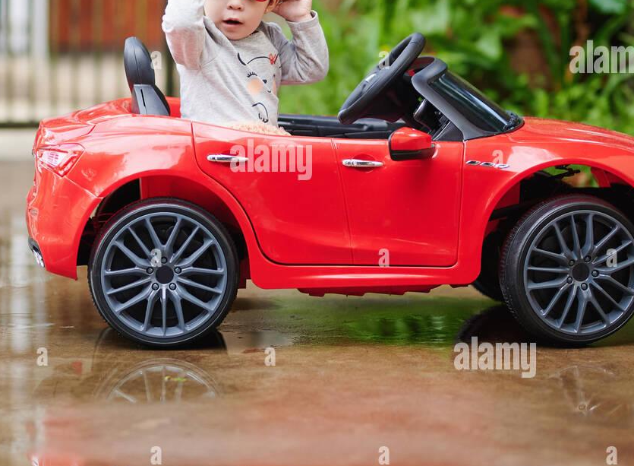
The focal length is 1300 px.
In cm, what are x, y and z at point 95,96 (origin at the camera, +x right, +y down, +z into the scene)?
(-233, -144, 1357)

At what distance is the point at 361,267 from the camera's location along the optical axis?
5.44 meters

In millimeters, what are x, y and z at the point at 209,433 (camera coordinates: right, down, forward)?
(-360, 668, 4343)

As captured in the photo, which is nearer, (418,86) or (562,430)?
(562,430)

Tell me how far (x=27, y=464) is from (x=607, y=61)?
7.57 m

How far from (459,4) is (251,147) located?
18.6 feet

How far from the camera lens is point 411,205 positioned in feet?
17.7

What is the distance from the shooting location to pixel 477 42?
1058cm

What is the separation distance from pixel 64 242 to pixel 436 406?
1.71 m

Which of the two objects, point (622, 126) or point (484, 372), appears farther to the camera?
point (622, 126)

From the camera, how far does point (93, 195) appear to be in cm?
530

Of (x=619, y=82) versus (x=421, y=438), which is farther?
(x=619, y=82)

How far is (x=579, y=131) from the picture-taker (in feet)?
18.9

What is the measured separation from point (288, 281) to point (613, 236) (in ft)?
4.53

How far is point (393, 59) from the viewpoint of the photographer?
5.72 m

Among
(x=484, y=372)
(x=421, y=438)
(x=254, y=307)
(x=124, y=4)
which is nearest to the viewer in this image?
(x=421, y=438)

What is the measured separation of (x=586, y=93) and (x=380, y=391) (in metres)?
5.85

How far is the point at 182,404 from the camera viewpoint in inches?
183

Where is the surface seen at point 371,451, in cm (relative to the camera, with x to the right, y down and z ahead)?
(18, 70, 421)

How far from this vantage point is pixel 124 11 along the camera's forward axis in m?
16.2

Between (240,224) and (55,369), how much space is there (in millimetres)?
950

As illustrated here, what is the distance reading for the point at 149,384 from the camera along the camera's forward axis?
490 cm

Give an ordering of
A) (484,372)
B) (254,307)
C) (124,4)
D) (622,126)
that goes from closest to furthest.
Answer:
1. (484,372)
2. (254,307)
3. (622,126)
4. (124,4)
